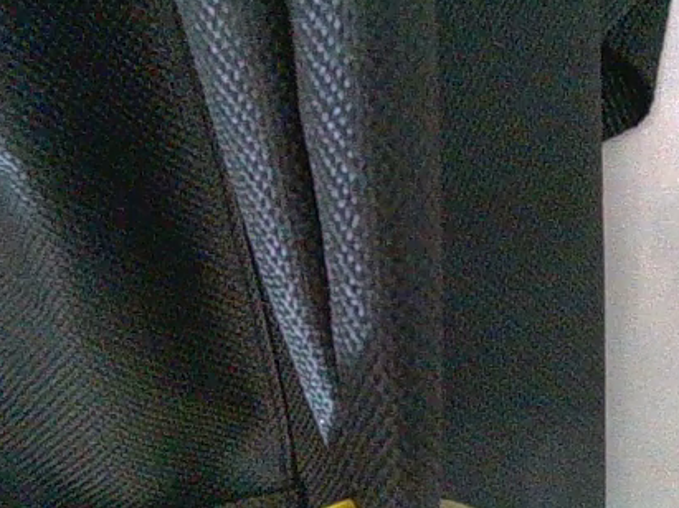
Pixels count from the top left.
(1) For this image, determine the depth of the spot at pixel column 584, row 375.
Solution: 11.8 cm.
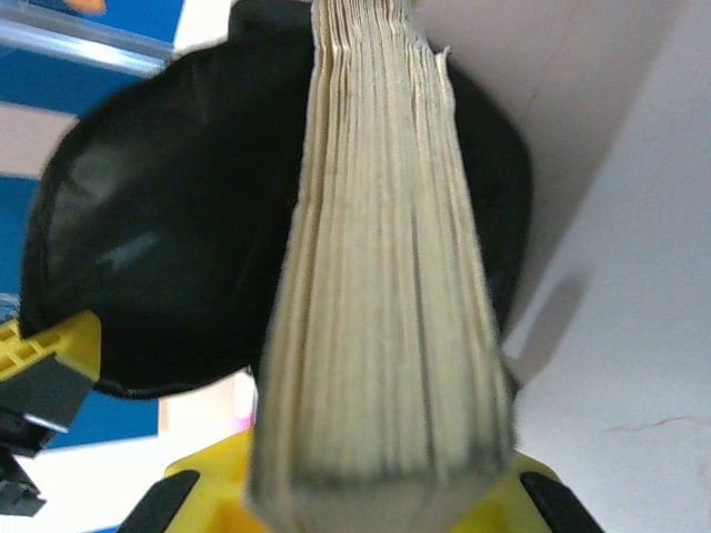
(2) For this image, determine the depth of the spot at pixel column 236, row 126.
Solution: 24.4 cm.
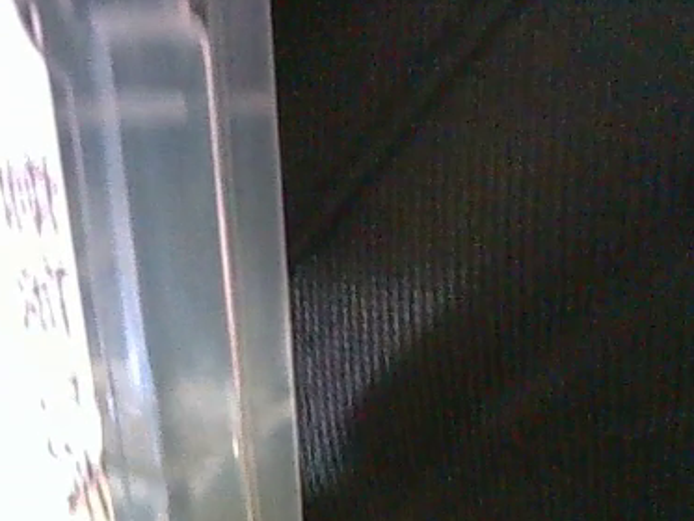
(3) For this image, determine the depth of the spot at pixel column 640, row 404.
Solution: 8.2 cm.
